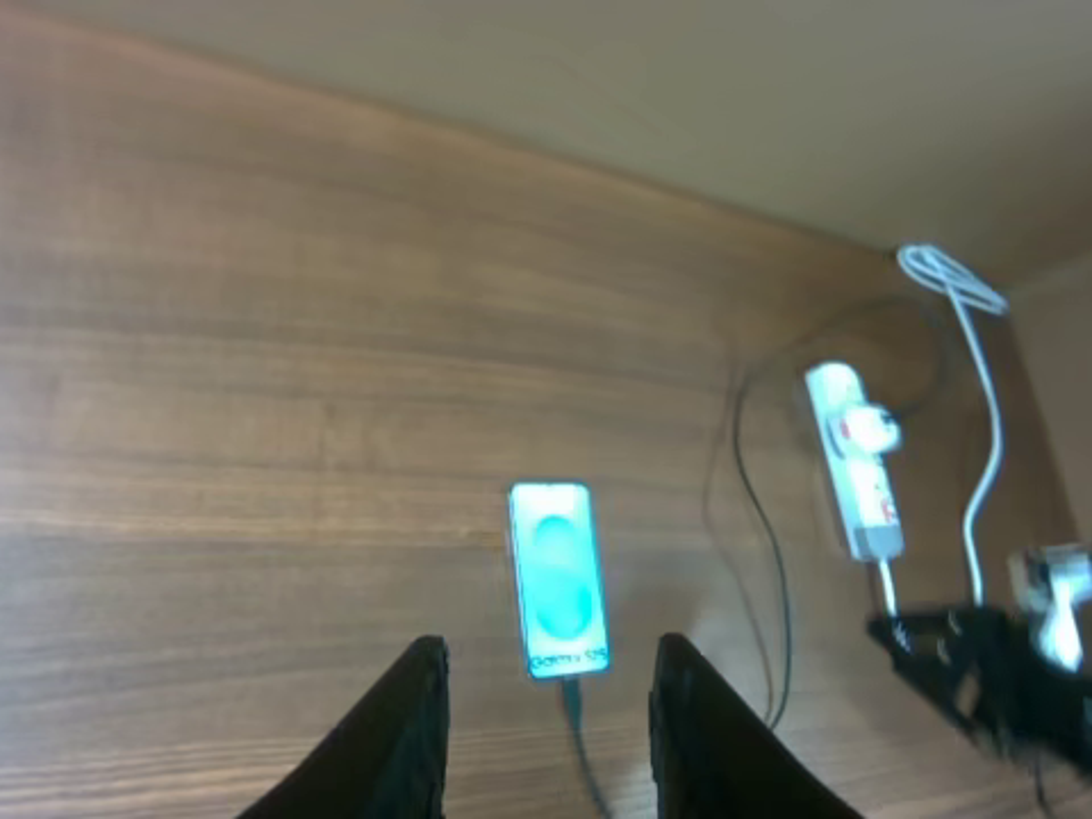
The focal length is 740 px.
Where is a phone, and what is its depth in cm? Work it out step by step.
Pixel: (551, 519)
Opposite edges: (545, 484), (570, 673)
Span in the image = sqrt((570 - 545)**2 + (673 - 484)**2) = 191 px
Physical span ~ 14.2 cm
Depth = focal length * physical span / span in the image = 740 * 14.2 / 191 = 55.0 cm
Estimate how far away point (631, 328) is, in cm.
68.7
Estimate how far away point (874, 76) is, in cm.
64.9
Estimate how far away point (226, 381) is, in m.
0.501
